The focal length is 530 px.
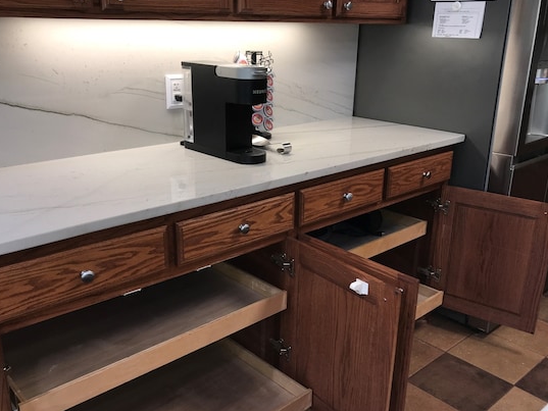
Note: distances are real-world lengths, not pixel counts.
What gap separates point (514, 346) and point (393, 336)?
1.24m

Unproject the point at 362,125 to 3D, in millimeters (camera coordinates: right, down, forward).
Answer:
(388, -348, 2338)

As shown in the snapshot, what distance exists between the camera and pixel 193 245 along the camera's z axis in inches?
53.6

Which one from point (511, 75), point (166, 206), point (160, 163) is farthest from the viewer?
point (511, 75)

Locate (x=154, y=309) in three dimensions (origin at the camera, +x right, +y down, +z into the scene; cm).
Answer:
(-35, 31, 156)

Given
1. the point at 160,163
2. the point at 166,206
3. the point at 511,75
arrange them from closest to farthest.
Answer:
the point at 166,206, the point at 160,163, the point at 511,75

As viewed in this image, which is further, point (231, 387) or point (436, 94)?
point (436, 94)

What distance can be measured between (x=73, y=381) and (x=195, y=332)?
33 cm

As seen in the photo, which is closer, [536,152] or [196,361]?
[196,361]

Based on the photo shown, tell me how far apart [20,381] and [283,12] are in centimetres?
134

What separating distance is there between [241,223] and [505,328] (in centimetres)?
157

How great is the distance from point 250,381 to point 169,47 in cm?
116

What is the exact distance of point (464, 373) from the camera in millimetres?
2072

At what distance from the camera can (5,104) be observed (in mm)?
1533

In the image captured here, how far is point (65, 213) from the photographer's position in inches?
46.9

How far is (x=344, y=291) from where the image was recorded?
4.69 feet

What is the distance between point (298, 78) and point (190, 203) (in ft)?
3.82

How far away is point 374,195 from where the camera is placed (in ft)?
6.12

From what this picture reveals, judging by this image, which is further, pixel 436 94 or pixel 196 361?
pixel 436 94

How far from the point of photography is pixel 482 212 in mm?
2058

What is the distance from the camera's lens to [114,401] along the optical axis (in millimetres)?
1648

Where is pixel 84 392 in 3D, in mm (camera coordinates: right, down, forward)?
(-443, 436, 1230)

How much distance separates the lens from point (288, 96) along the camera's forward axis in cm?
227
